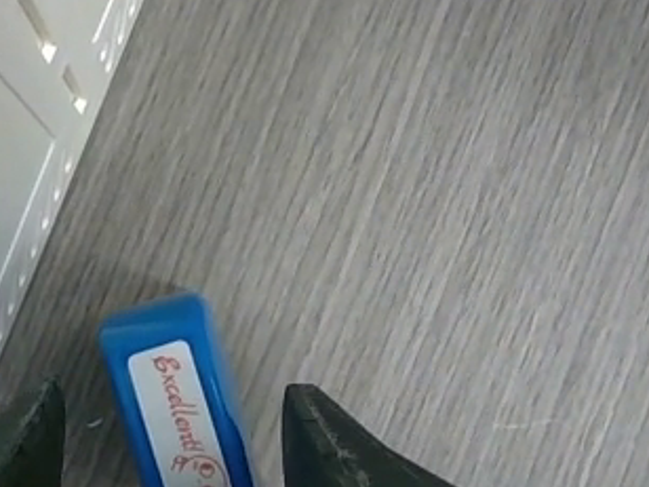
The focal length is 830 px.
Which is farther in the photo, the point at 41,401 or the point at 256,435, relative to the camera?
the point at 256,435

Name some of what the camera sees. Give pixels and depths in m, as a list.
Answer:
- small blue block [182,441]: 0.126 m

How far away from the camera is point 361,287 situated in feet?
0.605

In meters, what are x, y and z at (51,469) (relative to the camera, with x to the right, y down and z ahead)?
(-0.044, 0.037, 0.129)

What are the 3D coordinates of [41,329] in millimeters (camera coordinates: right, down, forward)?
(-61, 19, 172)

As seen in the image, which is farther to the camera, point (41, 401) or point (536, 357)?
point (536, 357)

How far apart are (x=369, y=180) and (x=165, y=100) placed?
0.157 feet

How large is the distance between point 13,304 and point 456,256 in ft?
0.315

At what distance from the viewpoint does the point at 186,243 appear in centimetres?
17.9

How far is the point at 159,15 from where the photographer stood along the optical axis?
181 mm

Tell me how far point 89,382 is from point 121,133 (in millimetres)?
55

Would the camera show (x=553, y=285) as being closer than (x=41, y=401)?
No

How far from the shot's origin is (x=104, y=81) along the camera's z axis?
0.170m

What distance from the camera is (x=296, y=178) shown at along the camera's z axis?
0.183 metres

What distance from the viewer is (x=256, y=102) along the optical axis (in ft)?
0.600

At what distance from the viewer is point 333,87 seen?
0.610 feet

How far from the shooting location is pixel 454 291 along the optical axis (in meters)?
0.188

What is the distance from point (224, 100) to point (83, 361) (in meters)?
0.065
